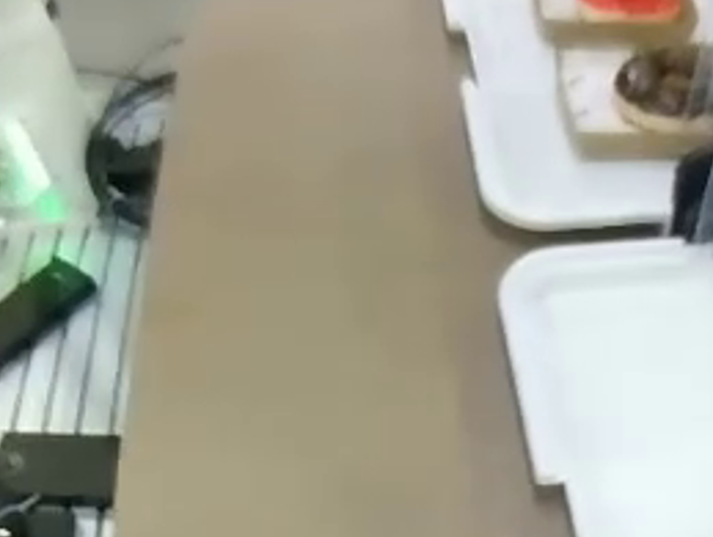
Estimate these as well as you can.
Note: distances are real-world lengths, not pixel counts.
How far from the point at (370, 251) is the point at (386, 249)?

approx. 1.2 cm

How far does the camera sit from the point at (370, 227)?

approx. 71.0 cm

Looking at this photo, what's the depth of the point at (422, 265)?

approx. 67.4 cm

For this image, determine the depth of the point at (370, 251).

approx. 69.1 cm

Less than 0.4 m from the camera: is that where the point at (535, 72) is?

nope

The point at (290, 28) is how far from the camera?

approx. 93.7 cm

